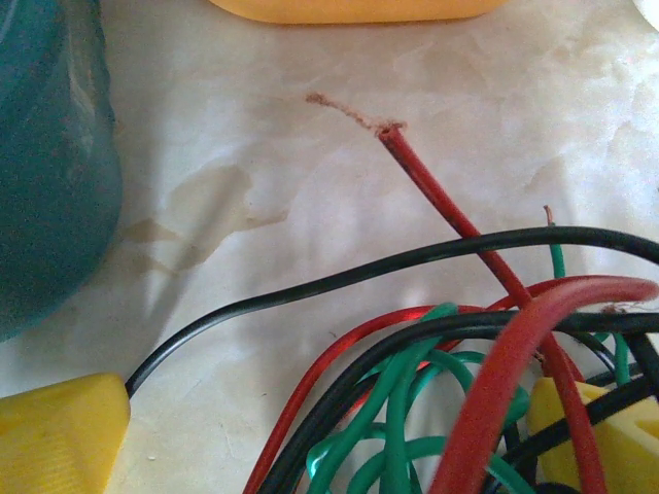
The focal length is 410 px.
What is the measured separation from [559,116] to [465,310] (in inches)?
3.47

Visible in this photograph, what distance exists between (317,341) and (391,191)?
2.07 inches

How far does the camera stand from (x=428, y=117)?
141mm

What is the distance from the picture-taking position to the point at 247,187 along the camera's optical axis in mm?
124

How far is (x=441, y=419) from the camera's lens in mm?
104

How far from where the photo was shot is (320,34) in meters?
0.151

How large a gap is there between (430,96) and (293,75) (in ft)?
0.162

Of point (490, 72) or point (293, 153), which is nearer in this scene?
point (293, 153)

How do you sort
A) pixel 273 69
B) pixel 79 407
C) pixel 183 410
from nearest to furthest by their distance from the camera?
pixel 79 407, pixel 183 410, pixel 273 69

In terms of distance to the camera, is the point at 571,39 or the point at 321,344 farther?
the point at 571,39

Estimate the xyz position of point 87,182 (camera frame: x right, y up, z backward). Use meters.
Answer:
(-0.049, 0.014, -0.084)

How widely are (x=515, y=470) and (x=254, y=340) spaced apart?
0.217 feet

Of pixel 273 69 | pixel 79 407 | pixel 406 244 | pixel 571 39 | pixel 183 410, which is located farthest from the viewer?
pixel 571 39

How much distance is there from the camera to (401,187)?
0.425 feet

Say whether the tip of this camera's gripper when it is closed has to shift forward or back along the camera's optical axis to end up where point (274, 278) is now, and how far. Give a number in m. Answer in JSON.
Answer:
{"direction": "forward", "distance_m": 0.021}

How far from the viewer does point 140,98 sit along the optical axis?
0.436 feet

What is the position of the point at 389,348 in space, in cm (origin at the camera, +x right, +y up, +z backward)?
(1.5, -2.2, -9.1)

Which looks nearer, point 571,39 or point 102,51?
point 102,51

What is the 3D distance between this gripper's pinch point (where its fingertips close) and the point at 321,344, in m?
0.017

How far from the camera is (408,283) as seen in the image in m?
0.117

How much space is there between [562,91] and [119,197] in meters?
0.159

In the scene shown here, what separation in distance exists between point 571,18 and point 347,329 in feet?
0.542

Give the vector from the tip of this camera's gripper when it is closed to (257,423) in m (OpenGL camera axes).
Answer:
(-0.017, -0.009, -0.006)

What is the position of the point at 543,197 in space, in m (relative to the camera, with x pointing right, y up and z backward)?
(0.073, 0.018, -0.133)

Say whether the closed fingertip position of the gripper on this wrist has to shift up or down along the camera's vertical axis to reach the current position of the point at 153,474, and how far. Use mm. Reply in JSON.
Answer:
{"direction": "down", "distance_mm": 18}

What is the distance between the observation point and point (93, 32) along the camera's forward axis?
12.7cm

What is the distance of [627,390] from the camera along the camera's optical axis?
0.225ft
